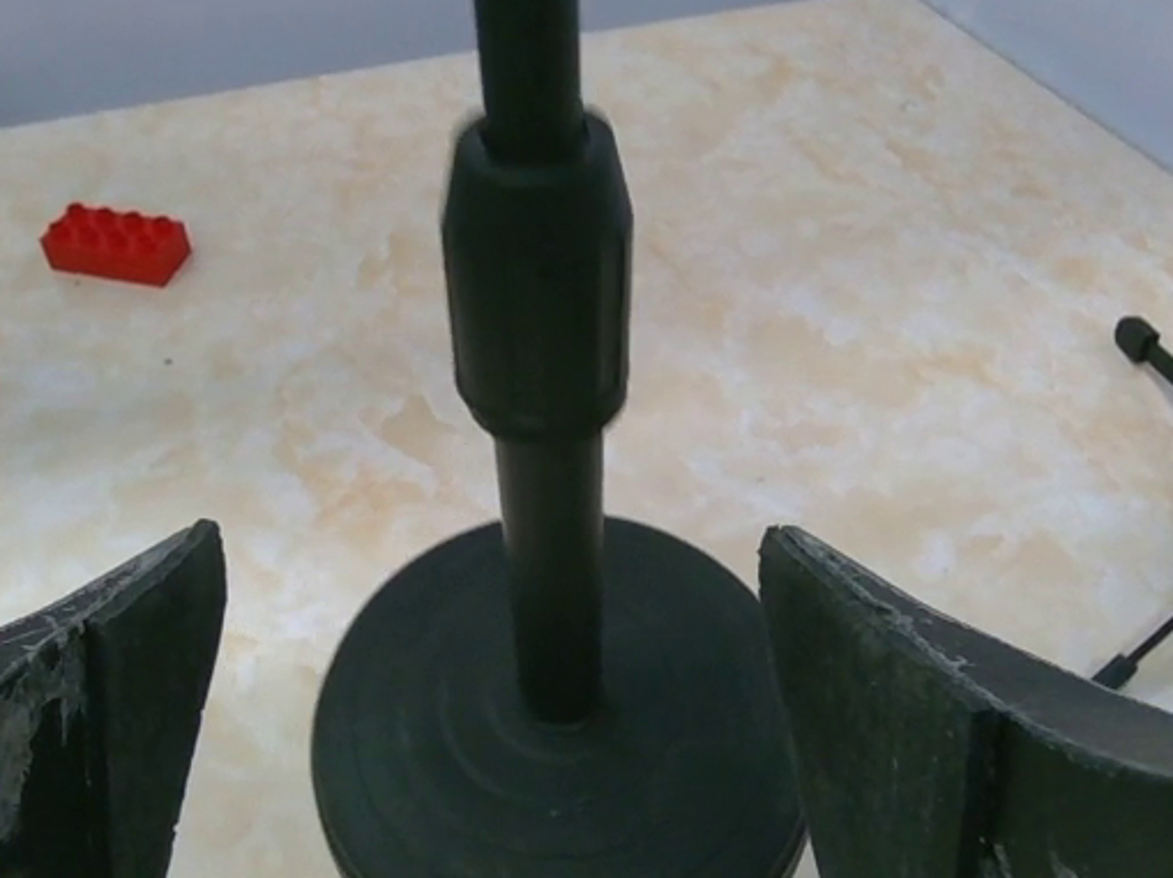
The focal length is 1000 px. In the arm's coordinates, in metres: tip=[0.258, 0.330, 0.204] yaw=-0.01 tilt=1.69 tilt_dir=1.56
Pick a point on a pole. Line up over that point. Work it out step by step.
Pole: at (531, 270)
Spot straight below the gripper: (492, 552)
Offset right in the picture ~ 0.004 m
Offset up in the picture ~ 0.002 m
Picture right, in the arm's axes = (cos(yaw), sin(yaw)) = (cos(-0.01), sin(-0.01)) = (1.000, -0.010)
Picture up, in the arm's axes = (-sin(yaw), cos(yaw)) = (0.010, 1.000)
Move = offset right * picture right + offset up * picture up = 0.004 * (1.000, -0.010) + 0.002 * (0.010, 1.000) = (0.004, 0.002) m
Target = tip + move = (0.258, 0.330) + (0.004, 0.002) = (0.262, 0.332) m
Distance to move = sqrt(0.004**2 + 0.002**2) = 0.004 m
Lined up before the move (within 0.02 m)? 0.004 < 0.02, so yes
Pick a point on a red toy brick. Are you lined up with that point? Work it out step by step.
Red toy brick: at (114, 247)
Spot straight below the gripper: (492, 552)
Offset right in the picture ~ -0.189 m
Offset up in the picture ~ 0.320 m
Picture right, in the arm's axes = (cos(yaw), sin(yaw)) = (cos(-0.01), sin(-0.01)) = (1.000, -0.010)
Picture up, in the arm's axes = (-sin(yaw), cos(yaw)) = (0.010, 1.000)
Move = offset right * picture right + offset up * picture up = -0.189 * (1.000, -0.010) + 0.320 * (0.010, 1.000) = (-0.186, 0.322) m
Target = tip + move = (0.258, 0.330) + (-0.186, 0.322) = (0.072, 0.652) m
Distance to move = sqrt((-0.186)**2 + 0.322**2) = 0.372 m
Lined up (within 0.02 m)? 0.372 >= 0.02, so no
